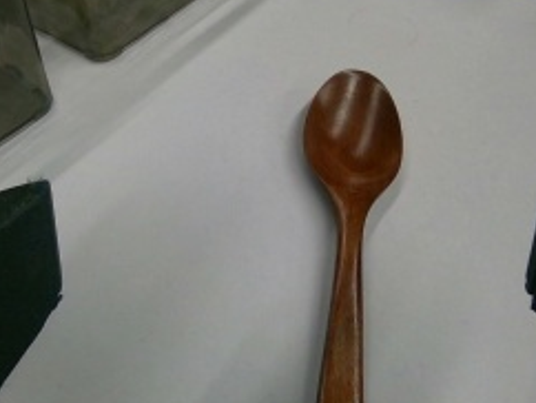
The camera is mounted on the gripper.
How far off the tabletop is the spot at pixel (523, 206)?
0.0 centimetres
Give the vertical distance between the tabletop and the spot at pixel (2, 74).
2.9 centimetres
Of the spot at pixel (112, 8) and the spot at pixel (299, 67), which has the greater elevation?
The spot at pixel (112, 8)
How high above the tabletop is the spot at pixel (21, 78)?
2.3 centimetres
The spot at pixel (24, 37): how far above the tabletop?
3.8 centimetres
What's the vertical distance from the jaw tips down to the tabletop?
6.5 centimetres
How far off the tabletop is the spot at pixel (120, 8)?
2.4 centimetres
